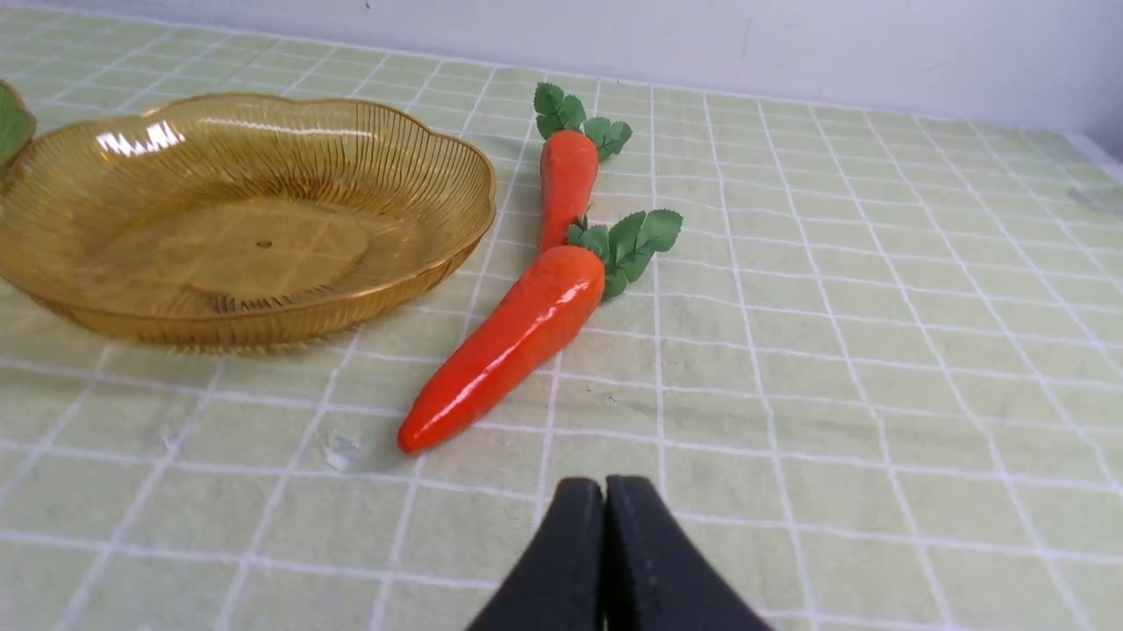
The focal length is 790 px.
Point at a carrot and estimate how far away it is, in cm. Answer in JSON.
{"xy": [579, 274], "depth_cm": 38.4}
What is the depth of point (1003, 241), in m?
0.54
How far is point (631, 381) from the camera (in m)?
0.38
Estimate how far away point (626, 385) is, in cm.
37.5
